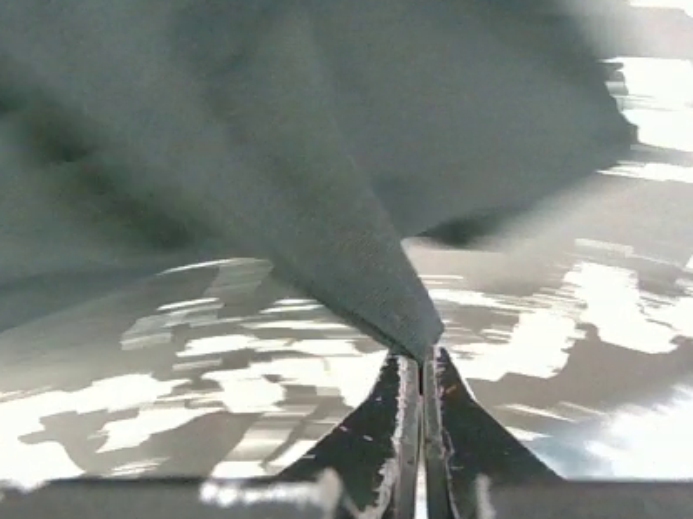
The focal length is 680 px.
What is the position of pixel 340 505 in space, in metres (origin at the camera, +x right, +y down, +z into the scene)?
(0.000, 0.015, 0.040)

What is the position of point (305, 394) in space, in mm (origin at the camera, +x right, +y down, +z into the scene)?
(-16, 56, 284)

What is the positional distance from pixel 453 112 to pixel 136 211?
13.2 centimetres

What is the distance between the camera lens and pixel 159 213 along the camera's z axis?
0.239 m

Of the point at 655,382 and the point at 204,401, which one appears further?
the point at 655,382

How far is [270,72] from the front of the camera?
25.6 centimetres

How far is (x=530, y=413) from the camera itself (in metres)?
0.335

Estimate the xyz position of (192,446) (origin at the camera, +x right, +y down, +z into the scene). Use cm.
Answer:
(-5.9, 7.3, 27.1)

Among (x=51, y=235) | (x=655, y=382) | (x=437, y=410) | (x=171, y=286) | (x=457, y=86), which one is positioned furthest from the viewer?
(x=655, y=382)

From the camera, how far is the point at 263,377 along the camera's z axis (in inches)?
10.85

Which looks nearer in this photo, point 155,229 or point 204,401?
point 155,229

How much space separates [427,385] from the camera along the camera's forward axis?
0.119 m

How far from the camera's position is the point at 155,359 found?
258mm

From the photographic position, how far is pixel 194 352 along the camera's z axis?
26.2 centimetres

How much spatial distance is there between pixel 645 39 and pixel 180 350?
250 mm

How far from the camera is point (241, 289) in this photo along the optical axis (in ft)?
0.866

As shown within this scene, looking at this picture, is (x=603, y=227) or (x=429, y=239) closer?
(x=429, y=239)

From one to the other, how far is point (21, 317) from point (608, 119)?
25.7 cm

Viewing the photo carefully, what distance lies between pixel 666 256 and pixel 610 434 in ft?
0.336

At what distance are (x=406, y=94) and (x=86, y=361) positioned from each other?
0.514ft

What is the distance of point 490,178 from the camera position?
0.971 ft

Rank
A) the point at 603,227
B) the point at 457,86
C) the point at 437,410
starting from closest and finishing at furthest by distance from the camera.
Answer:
the point at 437,410
the point at 457,86
the point at 603,227

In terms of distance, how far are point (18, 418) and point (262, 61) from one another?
15.0 centimetres
